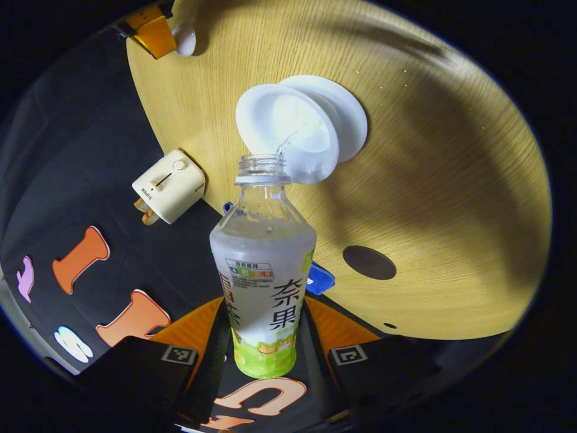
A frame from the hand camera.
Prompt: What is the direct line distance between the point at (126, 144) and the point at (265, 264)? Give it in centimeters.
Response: 89.3 centimeters.

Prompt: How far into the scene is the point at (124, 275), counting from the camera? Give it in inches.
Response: 15.3 inches.

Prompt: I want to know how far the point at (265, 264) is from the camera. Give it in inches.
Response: 3.3 inches.

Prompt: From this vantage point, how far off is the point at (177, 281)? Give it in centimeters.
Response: 44.6 centimeters.

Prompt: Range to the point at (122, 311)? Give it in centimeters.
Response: 33.5 centimeters.

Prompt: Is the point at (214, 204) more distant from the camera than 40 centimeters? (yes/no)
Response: Yes.

